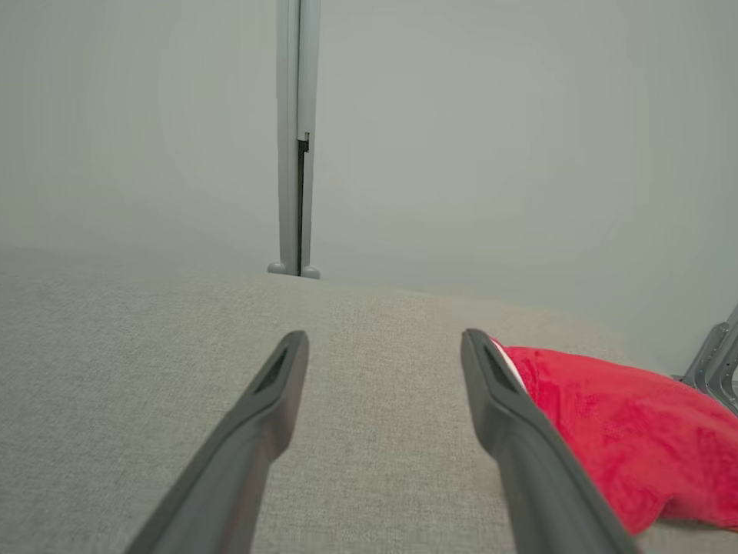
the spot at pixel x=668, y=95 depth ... 68.0 cm
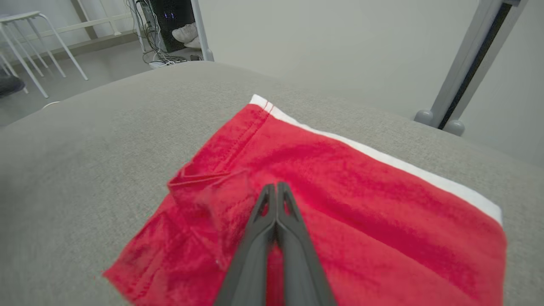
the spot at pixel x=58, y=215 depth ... 17.9 cm
